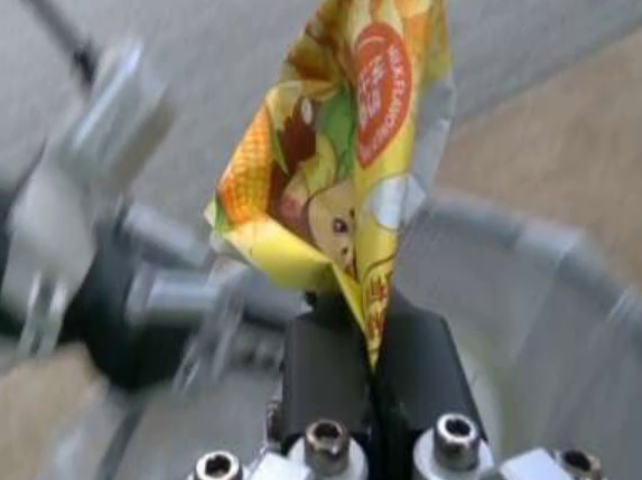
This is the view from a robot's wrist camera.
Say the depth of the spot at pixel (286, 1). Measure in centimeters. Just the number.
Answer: 113.6
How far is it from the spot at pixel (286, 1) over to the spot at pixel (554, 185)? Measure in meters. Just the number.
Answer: 0.656
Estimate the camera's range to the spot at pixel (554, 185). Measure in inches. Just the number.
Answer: 27.1
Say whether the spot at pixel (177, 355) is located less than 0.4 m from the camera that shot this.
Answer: yes
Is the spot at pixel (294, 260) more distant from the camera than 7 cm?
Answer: yes
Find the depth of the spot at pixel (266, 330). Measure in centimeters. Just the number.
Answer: 23.0
